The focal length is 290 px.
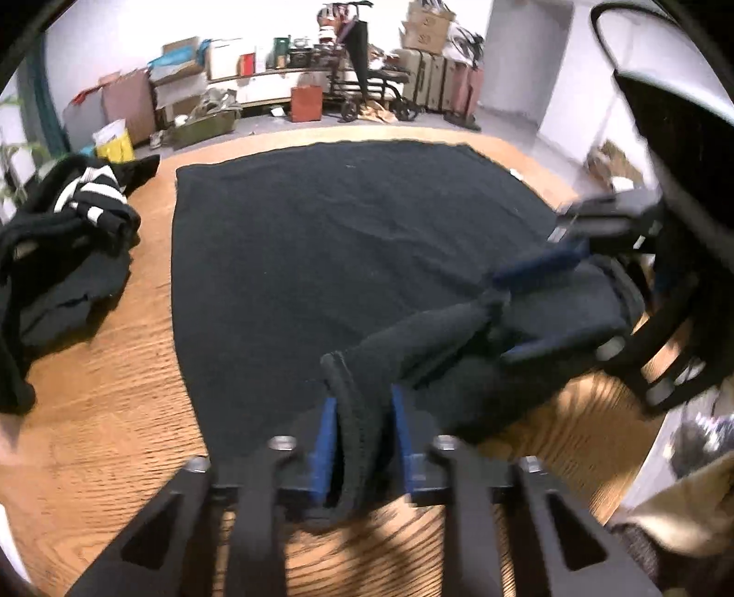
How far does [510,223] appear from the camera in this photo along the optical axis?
34.6 centimetres

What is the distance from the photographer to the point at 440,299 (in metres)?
0.230

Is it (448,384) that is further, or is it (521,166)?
(521,166)

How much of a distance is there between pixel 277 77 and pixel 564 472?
7.773ft

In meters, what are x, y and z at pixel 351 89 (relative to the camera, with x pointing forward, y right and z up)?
(1.653, -0.108, 1.534)

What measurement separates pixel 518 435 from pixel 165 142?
7.387 feet

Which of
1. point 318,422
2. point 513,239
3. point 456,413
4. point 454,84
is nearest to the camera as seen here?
point 318,422

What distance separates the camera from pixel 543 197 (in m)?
0.464

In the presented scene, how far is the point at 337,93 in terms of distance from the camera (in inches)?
64.55

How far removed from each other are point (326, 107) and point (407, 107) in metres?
0.629

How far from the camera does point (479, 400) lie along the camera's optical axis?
0.513ft

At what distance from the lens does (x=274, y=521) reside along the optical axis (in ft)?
0.151

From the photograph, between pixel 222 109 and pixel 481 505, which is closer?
pixel 481 505

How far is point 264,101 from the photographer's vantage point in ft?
5.337

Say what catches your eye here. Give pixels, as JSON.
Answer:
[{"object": "large black cloth", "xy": [343, 239]}, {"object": "raised strip", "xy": [436, 330]}, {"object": "round wooden table", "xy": [102, 405]}]

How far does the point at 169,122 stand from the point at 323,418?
2.210 meters

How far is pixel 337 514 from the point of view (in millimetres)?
99

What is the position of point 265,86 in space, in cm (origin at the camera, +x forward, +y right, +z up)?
(154.2, -72.7, 156.4)
